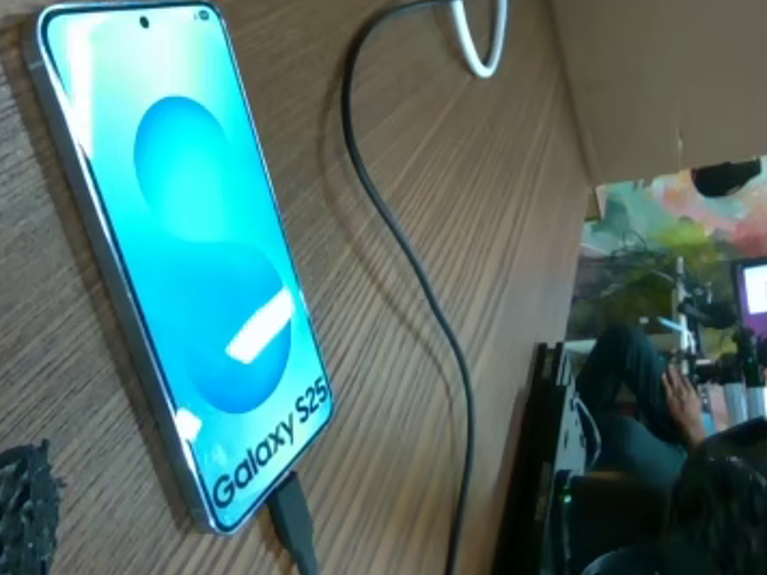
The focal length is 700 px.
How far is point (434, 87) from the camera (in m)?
0.41
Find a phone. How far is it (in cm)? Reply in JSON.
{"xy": [132, 59], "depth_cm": 18.1}
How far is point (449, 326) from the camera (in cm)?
37.2
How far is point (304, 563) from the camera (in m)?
0.23
